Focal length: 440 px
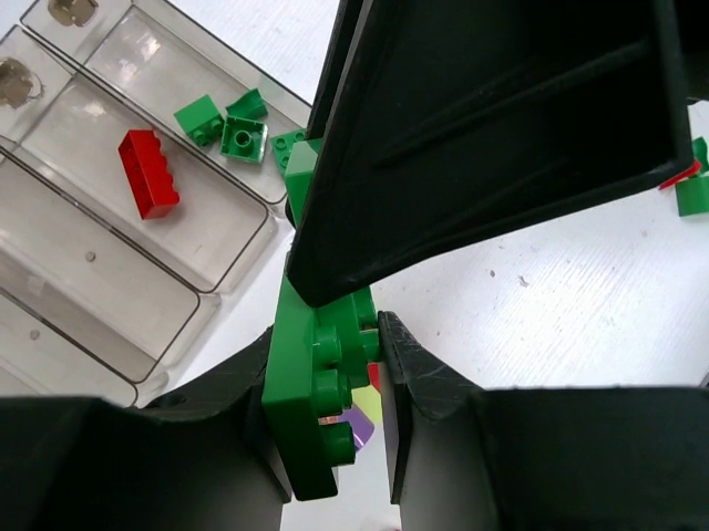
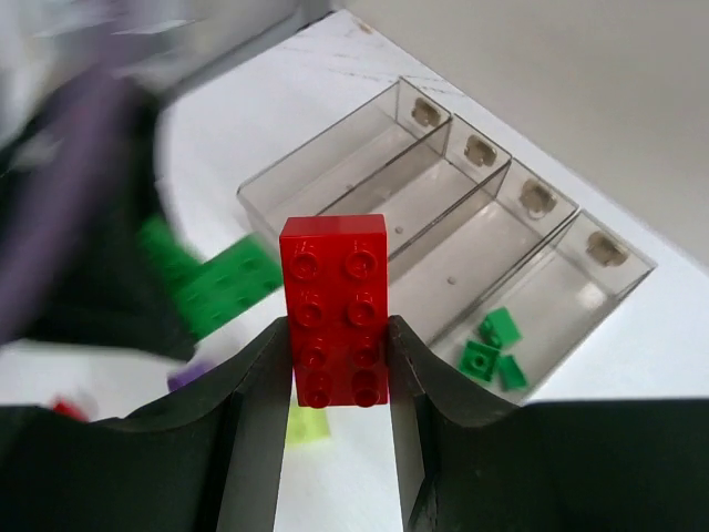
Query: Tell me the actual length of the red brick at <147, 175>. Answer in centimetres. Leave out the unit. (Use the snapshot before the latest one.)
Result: 7.0
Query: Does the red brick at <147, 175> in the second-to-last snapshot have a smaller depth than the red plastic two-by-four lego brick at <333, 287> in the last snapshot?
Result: no
